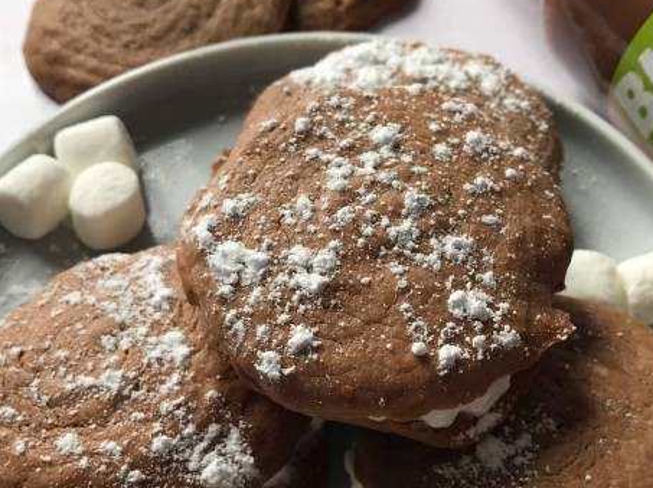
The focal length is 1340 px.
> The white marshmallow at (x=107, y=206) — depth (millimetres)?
318 millimetres
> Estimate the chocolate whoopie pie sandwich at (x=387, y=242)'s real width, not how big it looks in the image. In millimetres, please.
77 millimetres
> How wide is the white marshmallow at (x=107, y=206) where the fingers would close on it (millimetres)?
18 millimetres
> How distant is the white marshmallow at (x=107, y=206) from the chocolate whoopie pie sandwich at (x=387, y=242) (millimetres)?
85 millimetres
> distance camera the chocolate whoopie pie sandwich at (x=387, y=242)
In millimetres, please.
266 millimetres
